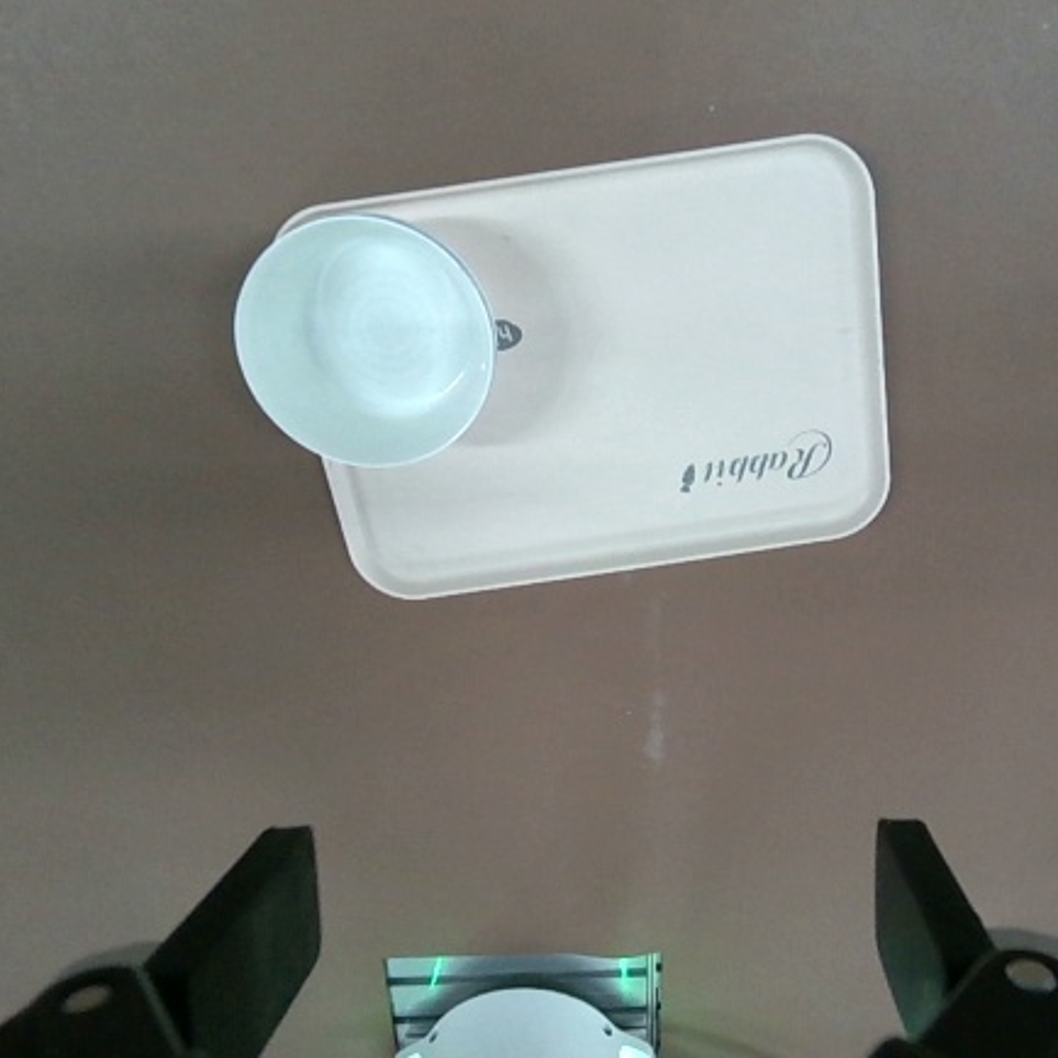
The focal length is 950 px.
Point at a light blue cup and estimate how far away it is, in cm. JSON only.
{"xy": [364, 325], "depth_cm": 47.6}
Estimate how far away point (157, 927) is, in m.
0.64
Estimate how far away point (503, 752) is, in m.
0.59
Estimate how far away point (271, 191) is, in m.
0.47
